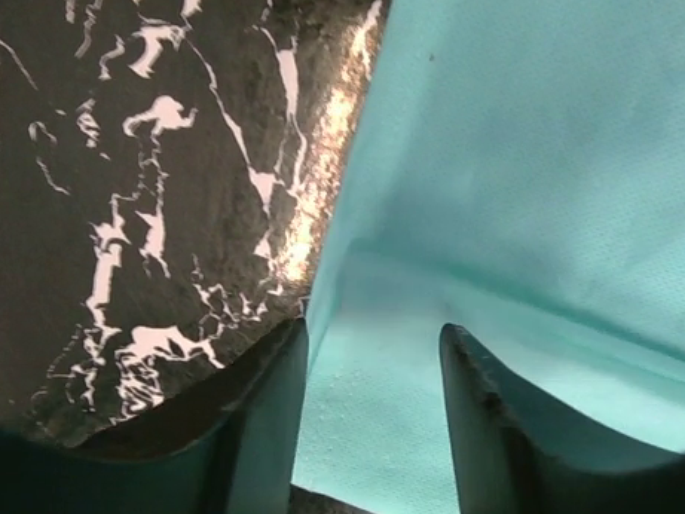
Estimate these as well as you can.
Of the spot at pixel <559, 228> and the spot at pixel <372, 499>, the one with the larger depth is the spot at pixel <372, 499>.
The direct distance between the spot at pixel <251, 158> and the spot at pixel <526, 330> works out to 9.4 cm.
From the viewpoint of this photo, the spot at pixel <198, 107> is 16.8 cm away.
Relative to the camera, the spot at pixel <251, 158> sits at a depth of 16.9 cm.
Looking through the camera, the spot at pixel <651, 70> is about 13.5 cm away.
